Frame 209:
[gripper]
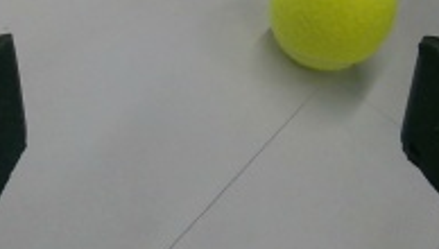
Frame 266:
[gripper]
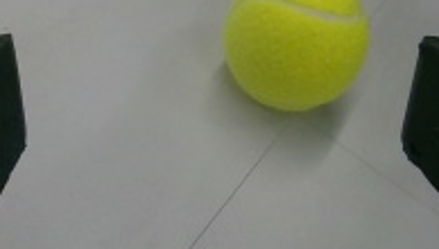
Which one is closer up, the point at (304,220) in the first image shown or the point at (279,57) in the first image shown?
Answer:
The point at (304,220) in the first image shown is in front.
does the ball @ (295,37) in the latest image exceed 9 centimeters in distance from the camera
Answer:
yep
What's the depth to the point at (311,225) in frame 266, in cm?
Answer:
I'd estimate 22.0 centimeters.
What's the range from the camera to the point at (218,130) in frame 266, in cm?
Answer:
I'd say 23.6 centimeters.
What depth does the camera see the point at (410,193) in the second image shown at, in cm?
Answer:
Somewhere near 24.3 centimeters.
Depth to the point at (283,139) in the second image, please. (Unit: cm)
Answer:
It's 24.3 centimeters away.
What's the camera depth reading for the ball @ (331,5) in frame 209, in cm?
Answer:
It's roughly 24.2 centimeters from the lens.
